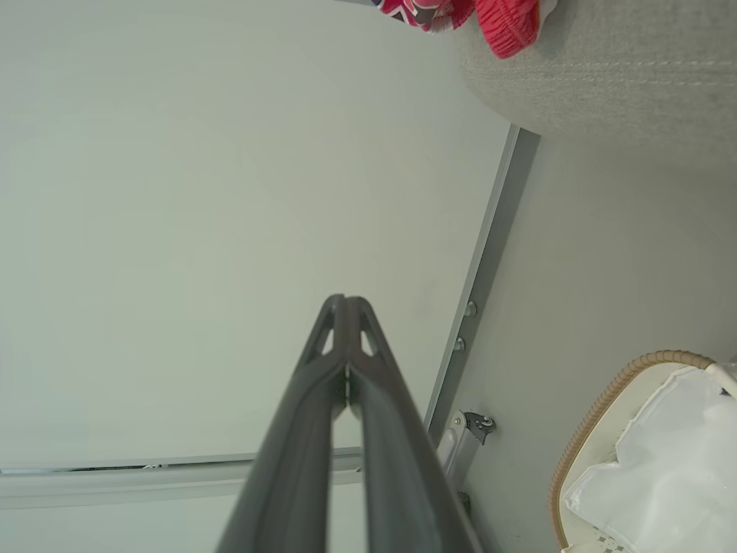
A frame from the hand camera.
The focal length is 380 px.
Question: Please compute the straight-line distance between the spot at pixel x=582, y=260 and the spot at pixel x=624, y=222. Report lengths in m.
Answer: 0.091 m

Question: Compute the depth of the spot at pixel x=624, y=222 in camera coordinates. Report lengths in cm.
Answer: 59.1 cm

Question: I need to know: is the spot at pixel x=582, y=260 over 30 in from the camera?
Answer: nope

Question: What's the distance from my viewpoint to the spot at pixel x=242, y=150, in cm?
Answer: 63.3 cm

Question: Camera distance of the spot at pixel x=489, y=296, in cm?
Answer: 91.7 cm

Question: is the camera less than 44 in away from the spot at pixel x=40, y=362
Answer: yep

